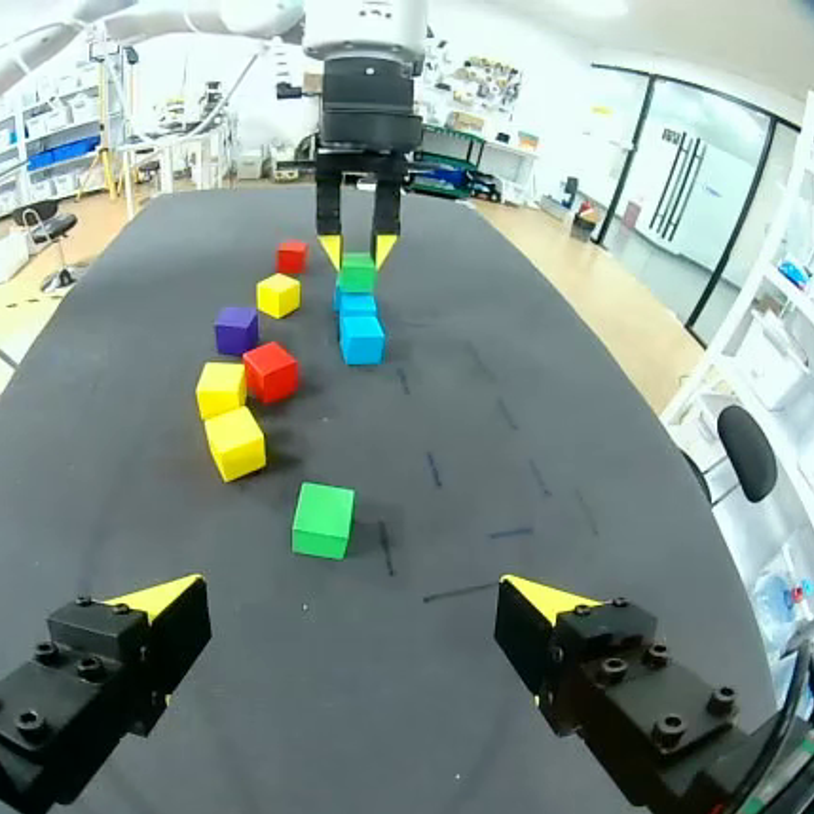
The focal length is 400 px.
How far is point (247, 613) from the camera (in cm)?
19.6
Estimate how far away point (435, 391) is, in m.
0.331
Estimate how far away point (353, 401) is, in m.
0.310
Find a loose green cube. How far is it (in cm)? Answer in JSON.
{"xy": [323, 518], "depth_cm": 20.7}
